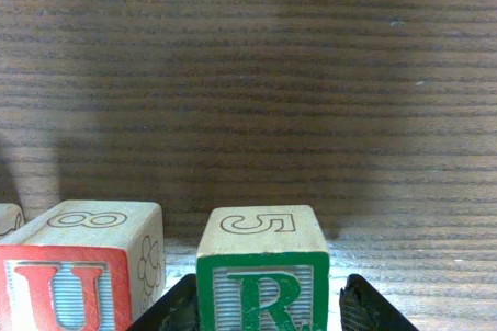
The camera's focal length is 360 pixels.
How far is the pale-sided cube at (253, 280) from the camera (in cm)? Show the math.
Real size ≈ 3.0 cm
Edges: (197, 284), (327, 277)
Size in pixels = √((327 − 197)² + (284 − 277)²) = 130 px
Depth = focal length × real size / size in pixels = 360 × 3.0 / 130 = 8.3 cm
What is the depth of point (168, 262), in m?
0.111
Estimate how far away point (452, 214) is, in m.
0.111
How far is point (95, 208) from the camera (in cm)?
9.8
